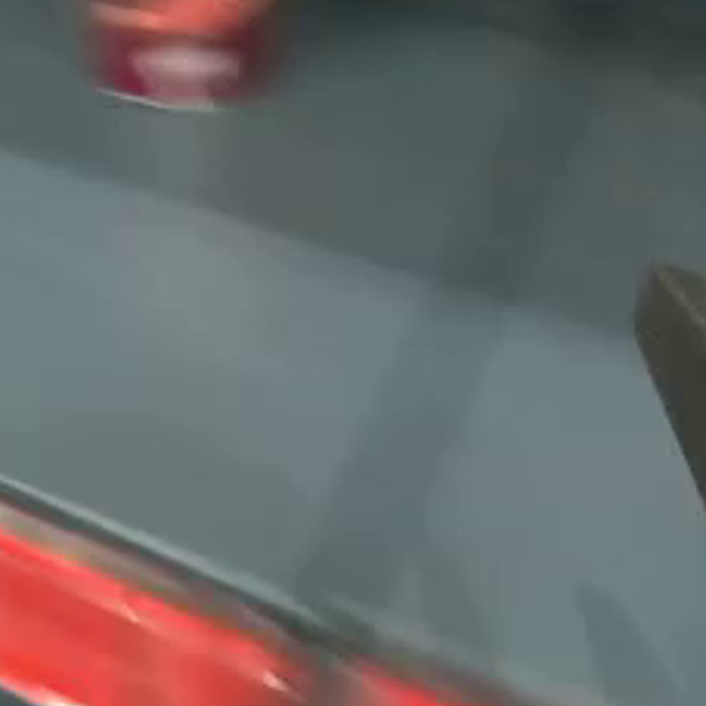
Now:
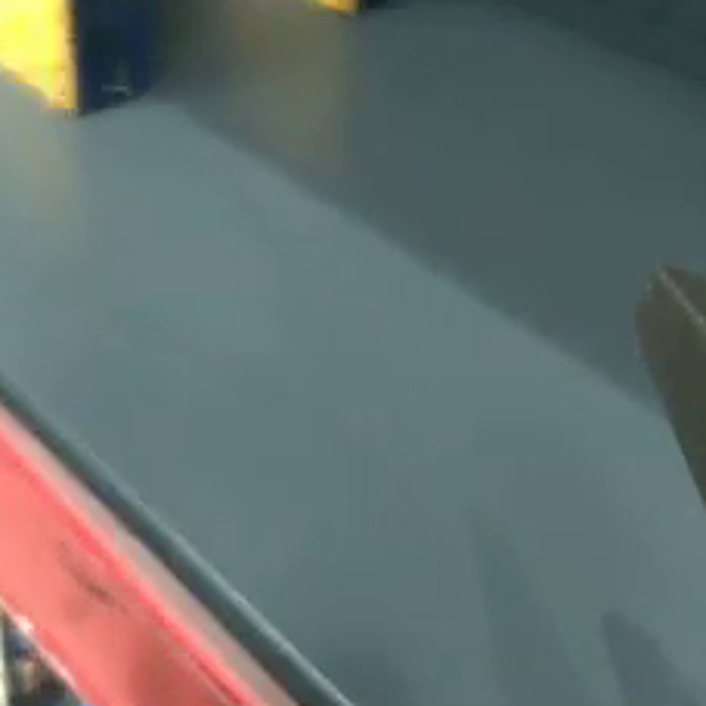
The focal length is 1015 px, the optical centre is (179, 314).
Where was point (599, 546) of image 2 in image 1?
out of view
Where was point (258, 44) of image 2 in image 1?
out of view
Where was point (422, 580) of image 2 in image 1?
out of view
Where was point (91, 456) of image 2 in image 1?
out of view
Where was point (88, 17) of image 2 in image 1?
out of view
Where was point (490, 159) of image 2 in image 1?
out of view
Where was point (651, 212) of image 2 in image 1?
out of view
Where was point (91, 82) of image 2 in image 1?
out of view
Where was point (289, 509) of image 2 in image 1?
out of view
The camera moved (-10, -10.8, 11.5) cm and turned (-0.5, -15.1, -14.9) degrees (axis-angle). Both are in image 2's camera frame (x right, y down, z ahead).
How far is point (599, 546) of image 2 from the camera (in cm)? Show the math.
Same point in image 1: out of view, so can't triangulate
Depth by eye ≈ 23.0 cm
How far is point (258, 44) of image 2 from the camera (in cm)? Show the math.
Same point in image 1: out of view, so can't triangulate
Depth by eye ≈ 39.1 cm
